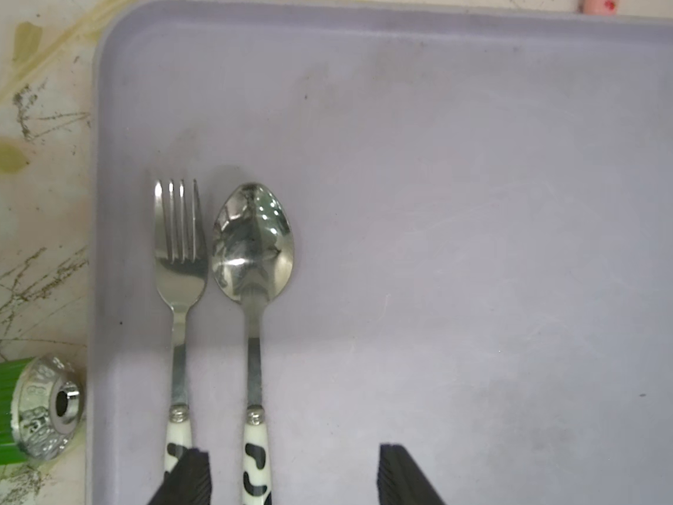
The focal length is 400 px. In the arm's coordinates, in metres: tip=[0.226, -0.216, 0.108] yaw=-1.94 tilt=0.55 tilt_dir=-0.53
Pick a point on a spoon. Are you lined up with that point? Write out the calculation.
Spoon: pixel (252, 238)
Going straight down, the gripper lands at: (275, 376)
Error right in the picture ≈ -0.011 m
Error up in the picture ≈ 0.060 m
Picture right, in the arm's axes = (cos(yaw), sin(yaw)) = (cos(-1.94), sin(-1.94)) = (-0.361, -0.933)
Picture up, in the arm's axes = (-sin(yaw), cos(yaw)) = (0.933, -0.361)
Move = error right × picture right + error up × picture up = -0.011 × (-0.361, -0.933) + 0.060 × (0.933, -0.361) = (0.060, -0.011) m
New position = tip + move = (0.226, -0.216) + (0.060, -0.011) = (0.286, -0.227) m
Length of the move = √(0.060² + (-0.011)²) = 0.061 m
Lined up (within 0.02 m)? 0.061 ≥ 0.02, so no
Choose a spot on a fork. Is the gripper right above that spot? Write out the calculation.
Fork: pixel (178, 233)
Going straight down, the gripper lands at: (275, 376)
Error right in the picture ≈ -0.046 m
Error up in the picture ≈ 0.063 m
Picture right, in the arm's axes = (cos(yaw), sin(yaw)) = (cos(-1.94), sin(-1.94)) = (-0.361, -0.933)
Picture up, in the arm's axes = (-sin(yaw), cos(yaw)) = (0.933, -0.361)
Move = error right × picture right + error up × picture up = -0.046 × (-0.361, -0.933) + 0.063 × (0.933, -0.361) = (0.075, 0.020) m
New position = tip + move = (0.226, -0.216) + (0.075, 0.020) = (0.301, -0.196) m
Length of the move = √(0.075² + 0.020²) = 0.078 m
Lined up (within 0.02 m)? 0.078 ≥ 0.02, so no
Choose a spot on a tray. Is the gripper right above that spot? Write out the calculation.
Tray: pixel (561, 307)
Going straight down, the gripper lands at: (275, 376)
Error right in the picture ≈ 0.146 m
Error up in the picture ≈ 0.029 m
Picture right, in the arm's axes = (cos(yaw), sin(yaw)) = (cos(-1.94), sin(-1.94)) = (-0.361, -0.933)
Picture up, in the arm's axes = (-sin(yaw), cos(yaw)) = (0.933, -0.361)
Move = error right × picture right + error up × picture up = 0.146 × (-0.361, -0.933) + 0.029 × (0.933, -0.361) = (-0.026, -0.147) m
New position = tip + move = (0.226, -0.216) + (-0.026, -0.147) = (0.200, -0.363) m
Length of the move = √((-0.026)² + (-0.147)²) = 0.149 m
Lined up (within 0.02 m)? 0.149 ≥ 0.02, so no
